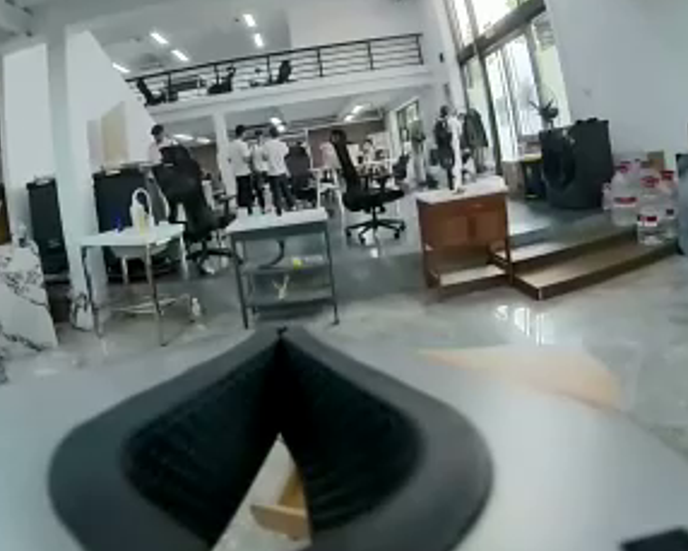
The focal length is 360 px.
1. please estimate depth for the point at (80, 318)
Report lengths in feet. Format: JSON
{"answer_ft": 9.1}
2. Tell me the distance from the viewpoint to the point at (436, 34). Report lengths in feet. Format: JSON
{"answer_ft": 14.6}
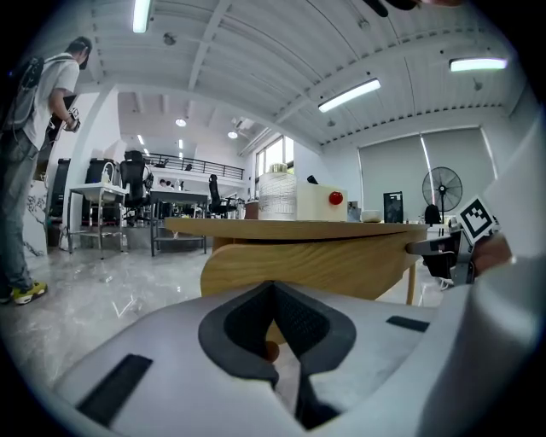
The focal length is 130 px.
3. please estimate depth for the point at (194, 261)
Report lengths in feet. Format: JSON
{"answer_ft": 4.0}
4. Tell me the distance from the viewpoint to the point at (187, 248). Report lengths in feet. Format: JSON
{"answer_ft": 5.7}
